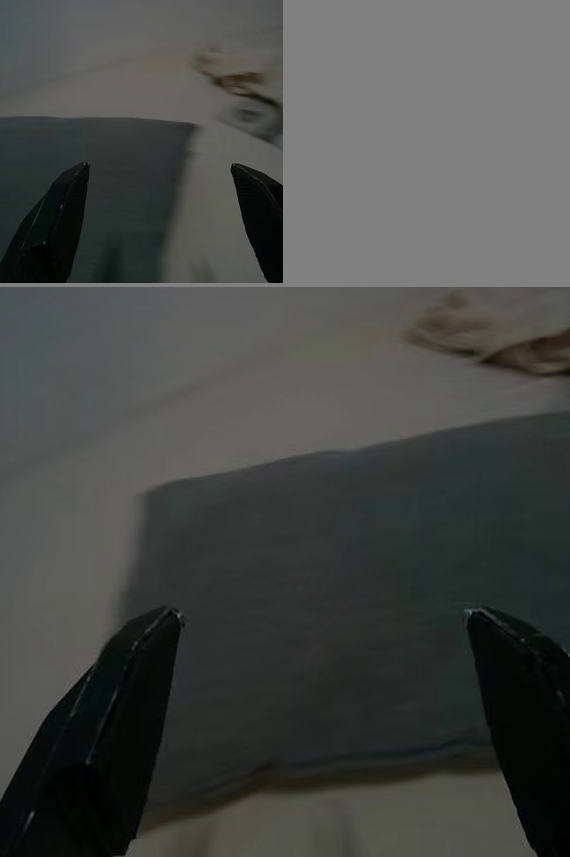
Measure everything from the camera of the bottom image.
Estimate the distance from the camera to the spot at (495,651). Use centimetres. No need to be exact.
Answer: 10
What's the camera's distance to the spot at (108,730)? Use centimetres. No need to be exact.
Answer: 7
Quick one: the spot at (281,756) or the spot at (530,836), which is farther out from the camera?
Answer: spot at (281,756)
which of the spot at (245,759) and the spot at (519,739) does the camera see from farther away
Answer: spot at (245,759)
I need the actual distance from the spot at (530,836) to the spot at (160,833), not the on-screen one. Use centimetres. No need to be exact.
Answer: 22
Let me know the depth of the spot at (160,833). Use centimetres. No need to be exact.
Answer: 25
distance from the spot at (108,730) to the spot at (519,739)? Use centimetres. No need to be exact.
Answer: 7
